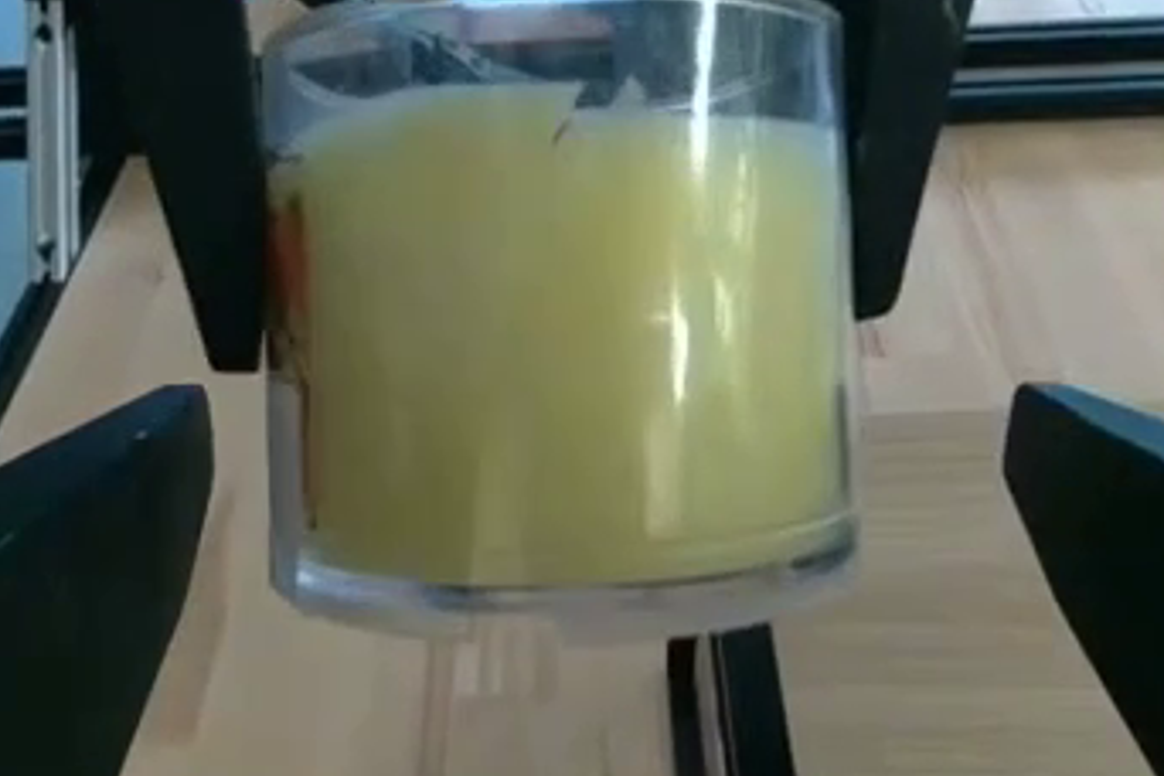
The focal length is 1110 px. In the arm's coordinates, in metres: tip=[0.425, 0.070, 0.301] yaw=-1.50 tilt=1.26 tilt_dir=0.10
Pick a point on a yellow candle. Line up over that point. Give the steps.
Yellow candle: pixel (563, 273)
Spot straight below the gripper: (635, 422)
Offset right in the picture: about -0.004 m
Offset up in the picture: about -0.017 m, ignoring height (the point only appears above the landing spot because of the viewpoint)
Picture right, in the arm's axes = (cos(yaw), sin(yaw)) = (cos(-1.50), sin(-1.50)) = (0.071, -0.997)
Picture up, in the arm's axes = (-sin(yaw), cos(yaw)) = (0.997, 0.071)
Move = offset right * picture right + offset up * picture up = -0.004 * (0.071, -0.997) + (-0.017) * (0.997, 0.071) = (-0.017, 0.003) m
Target = tip + move = (0.425, 0.070) + (-0.017, 0.003) = (0.408, 0.073) m
Length of the move = sqrt((-0.017)^2 + 0.003^2) = 0.017 m
Lined up to begin with (within 0.02 m)? 0.017 < 0.02, so yes
